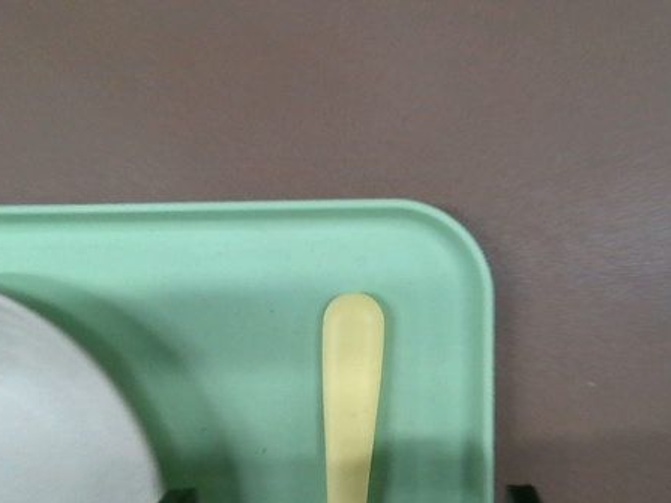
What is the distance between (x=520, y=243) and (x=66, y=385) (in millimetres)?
180

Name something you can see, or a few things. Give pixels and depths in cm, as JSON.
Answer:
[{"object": "fork", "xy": [347, 470], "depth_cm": 20.8}]

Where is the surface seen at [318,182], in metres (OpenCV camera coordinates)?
(-0.006, -0.026, 0.224)

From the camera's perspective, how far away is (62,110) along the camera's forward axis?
244mm

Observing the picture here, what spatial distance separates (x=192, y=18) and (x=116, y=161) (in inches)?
2.48

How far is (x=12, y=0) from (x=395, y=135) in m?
0.16

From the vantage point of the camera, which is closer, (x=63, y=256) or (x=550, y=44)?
(x=550, y=44)

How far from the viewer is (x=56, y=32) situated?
24.7cm

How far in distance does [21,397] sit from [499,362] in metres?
0.18

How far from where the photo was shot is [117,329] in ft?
0.76

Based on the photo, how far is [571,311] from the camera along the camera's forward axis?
0.671 feet

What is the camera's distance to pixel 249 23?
233mm

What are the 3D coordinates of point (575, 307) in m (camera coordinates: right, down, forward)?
(0.088, 0.020, 0.204)

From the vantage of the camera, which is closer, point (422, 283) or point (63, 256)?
point (422, 283)

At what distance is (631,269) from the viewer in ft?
0.66

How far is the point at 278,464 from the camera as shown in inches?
8.54

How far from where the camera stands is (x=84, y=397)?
228 mm
